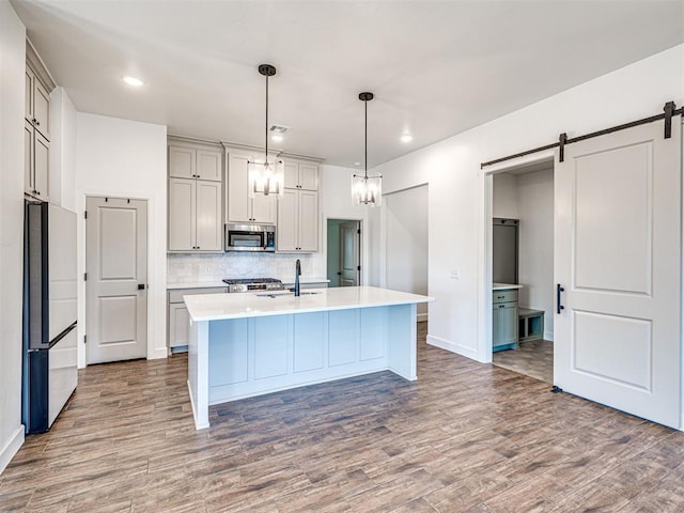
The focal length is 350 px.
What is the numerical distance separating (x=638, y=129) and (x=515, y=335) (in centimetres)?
296

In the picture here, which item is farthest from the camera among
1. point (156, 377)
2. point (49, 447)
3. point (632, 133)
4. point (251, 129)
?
point (251, 129)

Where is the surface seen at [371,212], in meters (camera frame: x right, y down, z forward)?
(0.56, -0.84, 6.72)

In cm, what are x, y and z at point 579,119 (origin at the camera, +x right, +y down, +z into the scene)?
(221, -128, 329)

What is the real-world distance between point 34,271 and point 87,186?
6.45ft

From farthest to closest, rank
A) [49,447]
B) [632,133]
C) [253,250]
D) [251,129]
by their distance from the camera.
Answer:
[253,250] → [251,129] → [632,133] → [49,447]

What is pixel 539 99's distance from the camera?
359 cm

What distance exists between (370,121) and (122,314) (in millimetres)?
3774

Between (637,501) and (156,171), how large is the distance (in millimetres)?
5208

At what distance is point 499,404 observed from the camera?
311cm

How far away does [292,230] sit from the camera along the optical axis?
5.69 metres

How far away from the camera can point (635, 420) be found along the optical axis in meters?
2.82

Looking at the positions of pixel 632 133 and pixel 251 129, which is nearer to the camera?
pixel 632 133

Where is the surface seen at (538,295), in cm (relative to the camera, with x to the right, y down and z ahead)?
(312, 62, 563)

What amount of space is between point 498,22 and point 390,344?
3.04 m

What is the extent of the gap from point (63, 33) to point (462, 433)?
414 centimetres

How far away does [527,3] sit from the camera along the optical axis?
2.22 meters

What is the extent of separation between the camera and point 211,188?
509 centimetres

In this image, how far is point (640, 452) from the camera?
2367mm

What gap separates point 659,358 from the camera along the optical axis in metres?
2.74

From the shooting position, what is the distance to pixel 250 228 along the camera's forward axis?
532cm

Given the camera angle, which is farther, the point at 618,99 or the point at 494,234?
the point at 494,234
